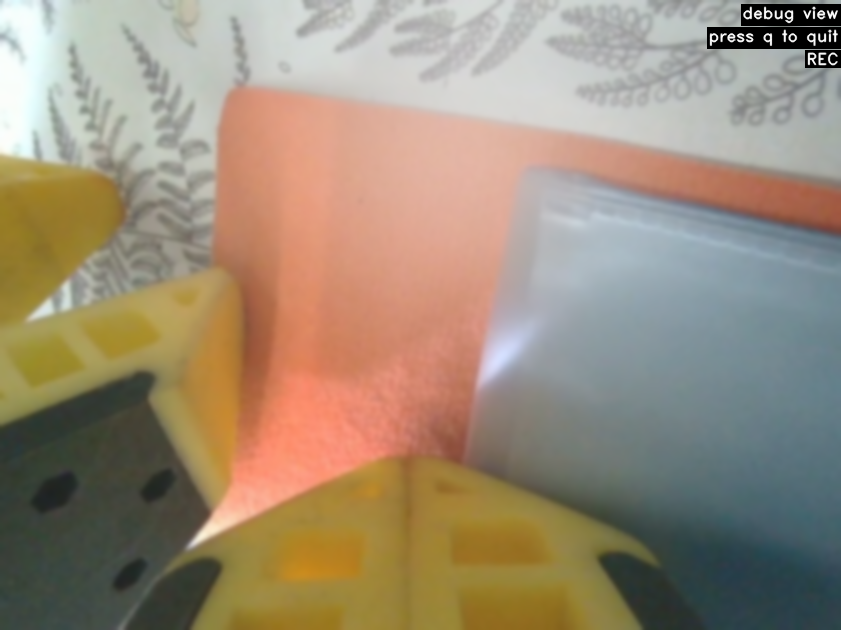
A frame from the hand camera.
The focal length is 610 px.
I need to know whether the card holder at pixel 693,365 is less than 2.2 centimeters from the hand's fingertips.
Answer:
No
